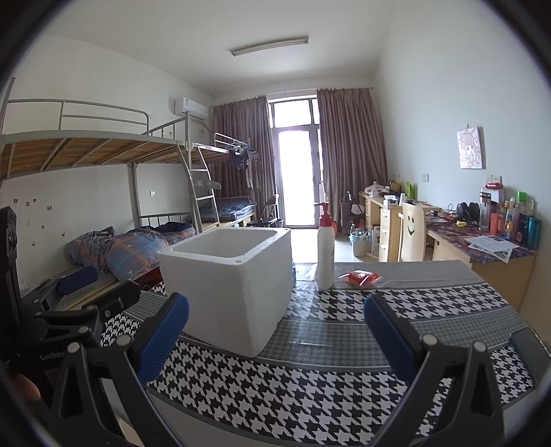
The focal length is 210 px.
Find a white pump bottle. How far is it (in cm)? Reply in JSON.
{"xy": [325, 251], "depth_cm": 44.9}
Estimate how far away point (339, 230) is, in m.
3.610
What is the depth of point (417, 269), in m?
0.505
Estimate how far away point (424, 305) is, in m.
0.345
